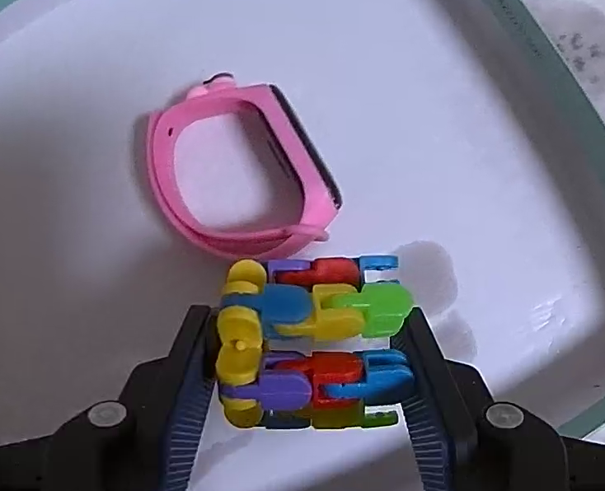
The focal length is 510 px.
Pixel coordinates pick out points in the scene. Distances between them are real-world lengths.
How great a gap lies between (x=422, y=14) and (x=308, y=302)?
0.121m

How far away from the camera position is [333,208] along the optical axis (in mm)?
141

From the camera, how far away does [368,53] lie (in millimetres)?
166

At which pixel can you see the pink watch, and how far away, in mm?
[241,173], 164 mm

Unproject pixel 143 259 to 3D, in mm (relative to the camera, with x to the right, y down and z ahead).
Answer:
(-53, 6, 163)

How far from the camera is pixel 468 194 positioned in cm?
15.6

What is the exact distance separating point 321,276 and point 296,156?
4.2 centimetres

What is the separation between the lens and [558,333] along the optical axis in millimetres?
147

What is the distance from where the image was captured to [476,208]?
0.155 meters

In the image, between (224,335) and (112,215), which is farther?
(112,215)

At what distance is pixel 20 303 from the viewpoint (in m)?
0.166

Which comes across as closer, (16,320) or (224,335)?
(224,335)

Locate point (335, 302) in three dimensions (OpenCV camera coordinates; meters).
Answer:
(0.007, 0.012, 0.104)

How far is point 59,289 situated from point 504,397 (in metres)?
0.153

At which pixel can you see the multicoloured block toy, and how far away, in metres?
[318,330], 0.101 metres

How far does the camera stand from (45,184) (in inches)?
6.73

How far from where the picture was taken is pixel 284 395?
0.315 feet

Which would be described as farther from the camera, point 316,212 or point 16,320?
point 16,320

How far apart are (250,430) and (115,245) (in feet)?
0.249
